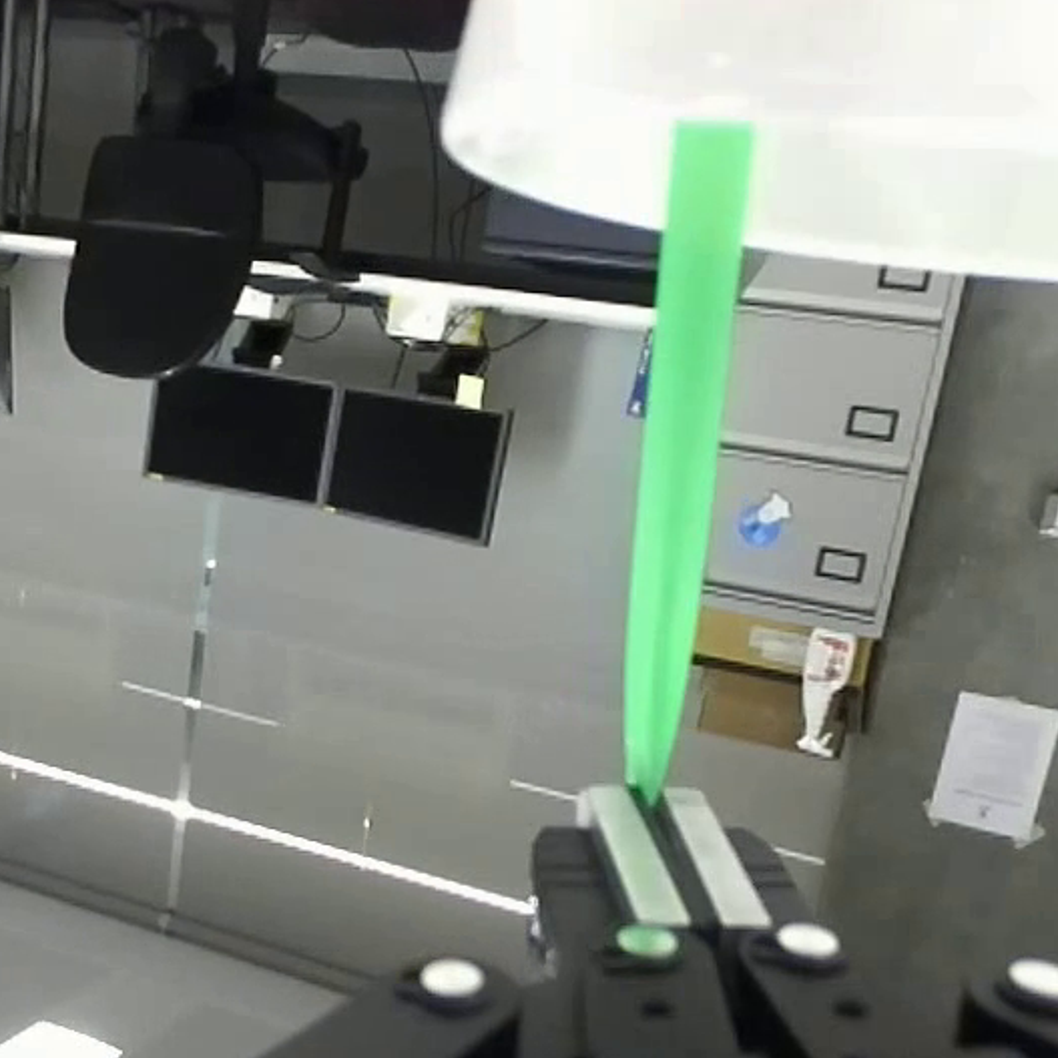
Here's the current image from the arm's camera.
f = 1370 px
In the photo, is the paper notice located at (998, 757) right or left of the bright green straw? right
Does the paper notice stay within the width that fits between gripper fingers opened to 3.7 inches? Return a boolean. false
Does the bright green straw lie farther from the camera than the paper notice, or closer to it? closer
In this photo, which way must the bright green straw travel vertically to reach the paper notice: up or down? down
